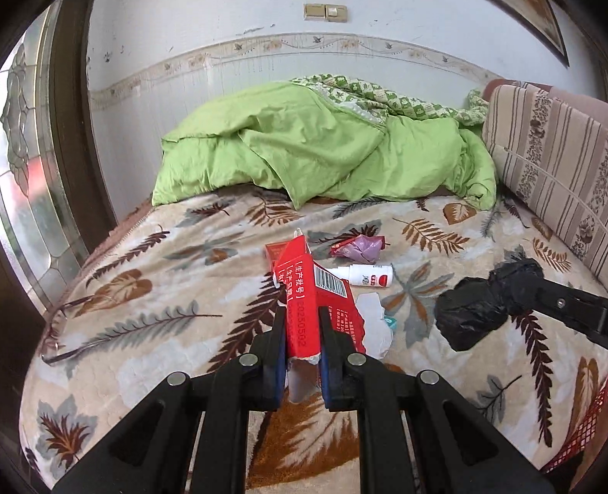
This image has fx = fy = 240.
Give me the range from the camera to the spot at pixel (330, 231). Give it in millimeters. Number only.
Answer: 454
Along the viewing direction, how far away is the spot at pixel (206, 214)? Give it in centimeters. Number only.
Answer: 53.0
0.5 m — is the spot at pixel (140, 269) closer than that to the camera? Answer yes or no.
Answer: Yes
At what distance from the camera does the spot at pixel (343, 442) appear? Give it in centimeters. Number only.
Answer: 14.5
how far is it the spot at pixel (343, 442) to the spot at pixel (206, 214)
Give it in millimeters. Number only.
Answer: 525
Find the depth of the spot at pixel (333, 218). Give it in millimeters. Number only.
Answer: 509
